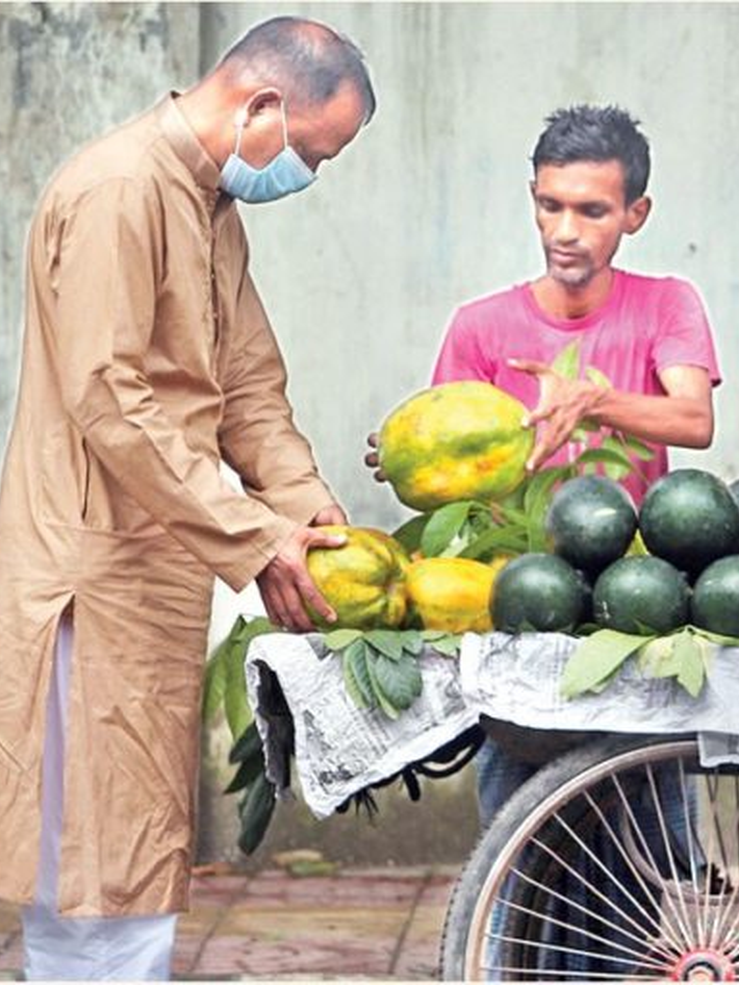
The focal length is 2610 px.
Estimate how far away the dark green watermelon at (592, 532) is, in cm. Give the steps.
Endpoints: (592, 474), (592, 578)
True span ≈ 20.1 cm
Apparent span = 578 - 474 = 104 px
Distance = focal length × true span / apparent span = 2610 × 20.1 / 104 = 504.4 cm
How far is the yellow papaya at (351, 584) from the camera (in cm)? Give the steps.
Endpoints: (357, 526), (357, 630)
True span ≈ 19.6 cm
Apparent span = 630 - 526 = 104 px
Distance = focal length × true span / apparent span = 2610 × 19.6 / 104 = 491.9 cm
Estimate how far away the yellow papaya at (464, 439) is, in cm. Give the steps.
Endpoints: (377, 444), (533, 444)
True span ≈ 31.7 cm
Apparent span = 533 - 377 = 156 px
Distance = focal length × true span / apparent span = 2610 × 31.7 / 156 = 530.4 cm
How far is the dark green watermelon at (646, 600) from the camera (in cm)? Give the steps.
Endpoints: (592, 595), (689, 595)
True span ≈ 18.0 cm
Apparent span = 689 - 592 = 97 px
Distance = focal length × true span / apparent span = 2610 × 18.0 / 97 = 484.3 cm
